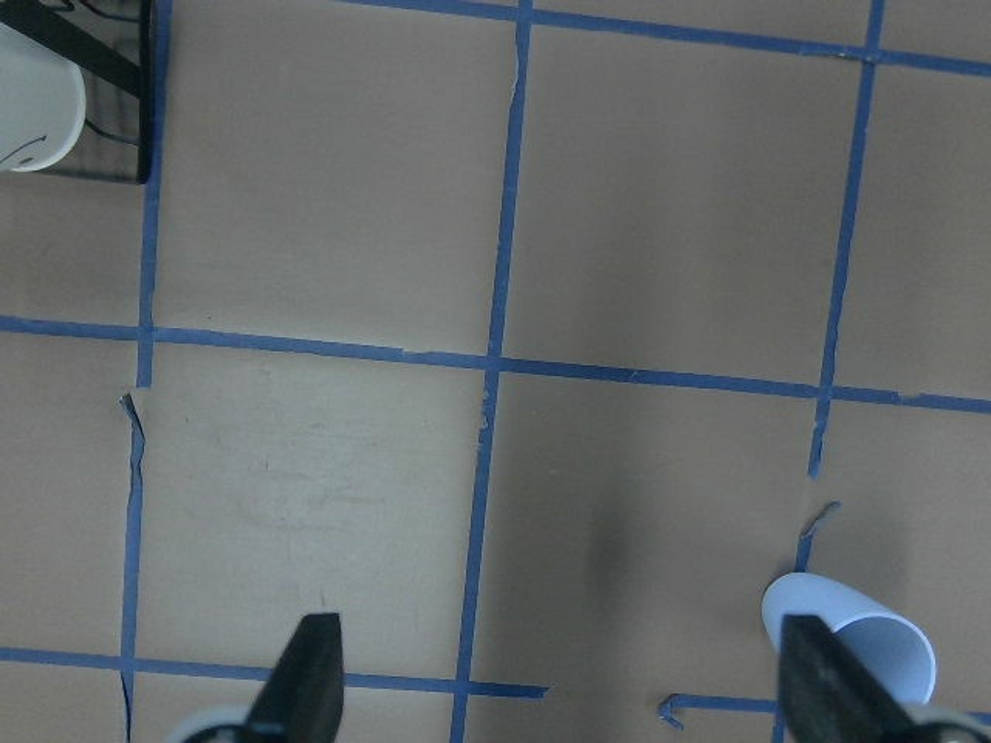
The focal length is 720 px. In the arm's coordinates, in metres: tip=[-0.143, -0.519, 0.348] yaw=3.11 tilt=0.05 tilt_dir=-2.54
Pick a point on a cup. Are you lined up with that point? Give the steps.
Cup: pixel (892, 649)
Where the gripper would land: (497, 417)
Offset right in the picture ≈ 0.253 m
Offset up in the picture ≈ -0.144 m
Picture right, in the arm's axes = (cos(yaw), sin(yaw)) = (cos(3.11), sin(3.11)) = (-1.000, 0.032)
Picture up, in the arm's axes = (-sin(yaw), cos(yaw)) = (-0.032, -1.000)
Move = offset right · picture right + offset up · picture up = 0.253 · (-1.000, 0.032) + (-0.144) · (-0.032, -1.000) = (-0.248, 0.152) m
Goal = tip + move = (-0.143, -0.519) + (-0.248, 0.152) = (-0.391, -0.367) m
Length of the move = √((-0.248)² + 0.152²) = 0.291 m
Lined up (within 0.02 m)? 0.291 ≥ 0.02, so no
